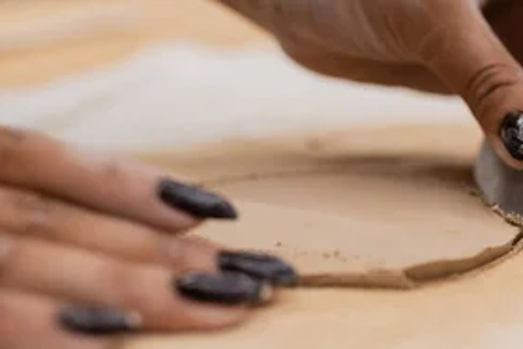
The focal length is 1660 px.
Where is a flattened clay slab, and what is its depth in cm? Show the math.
Position in the image: (355, 201)
Opposite edges: (149, 160), (520, 231)
Span in the image = sqrt((520 - 149)^2 + (231 - 160)^2) = 378 px
Actual span: about 11.6 cm
Depth = focal length * actual span / span in the image = 1660 * 11.6 / 378 = 50.9 cm
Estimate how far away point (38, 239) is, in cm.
40.8
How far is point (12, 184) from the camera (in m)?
0.416
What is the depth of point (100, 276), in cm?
39.9
